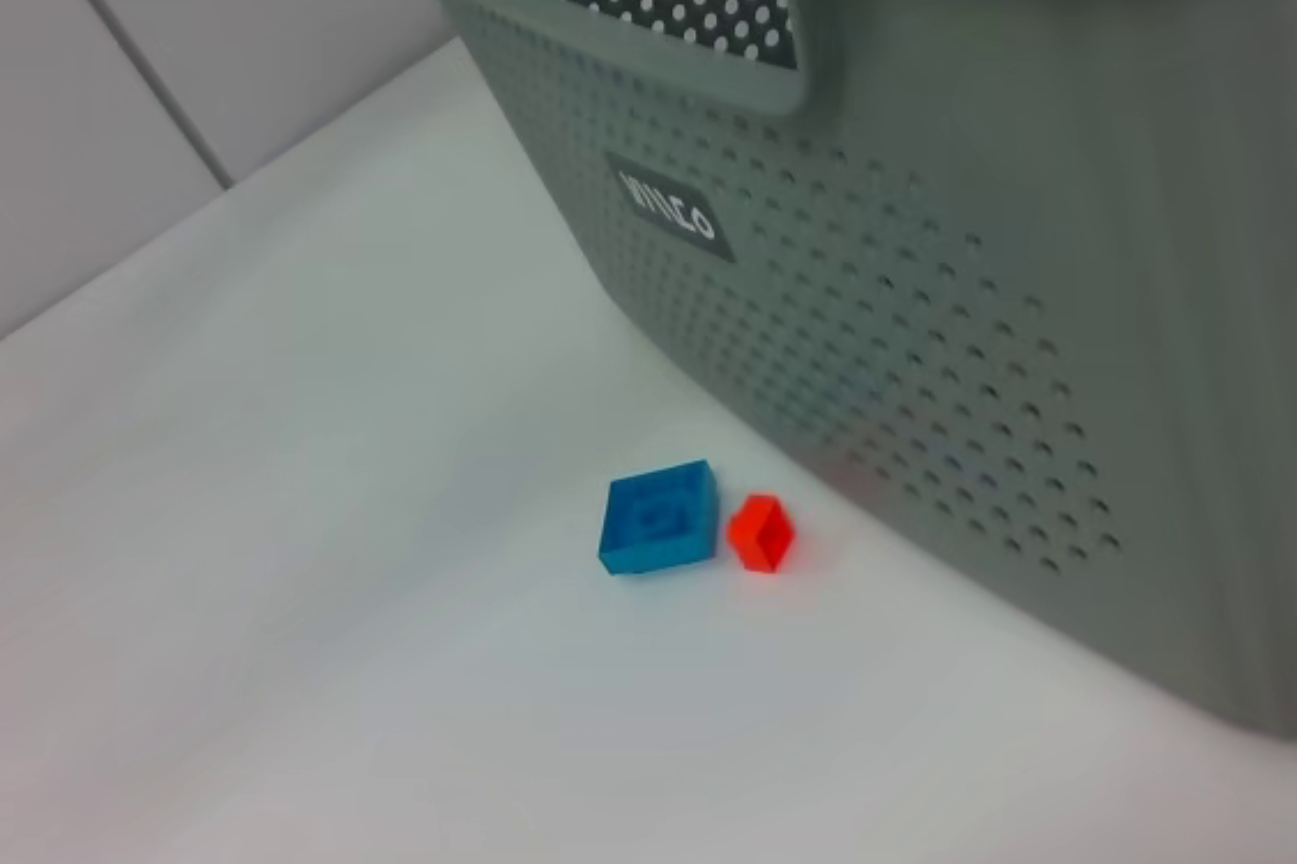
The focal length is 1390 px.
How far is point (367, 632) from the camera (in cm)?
44.1
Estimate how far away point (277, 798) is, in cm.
40.6
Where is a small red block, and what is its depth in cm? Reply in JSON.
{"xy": [761, 533], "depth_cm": 37.7}
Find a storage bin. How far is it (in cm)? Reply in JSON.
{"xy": [931, 176], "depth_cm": 23.0}
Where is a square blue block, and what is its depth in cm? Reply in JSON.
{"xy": [660, 512], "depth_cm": 40.8}
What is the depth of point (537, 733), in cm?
38.0
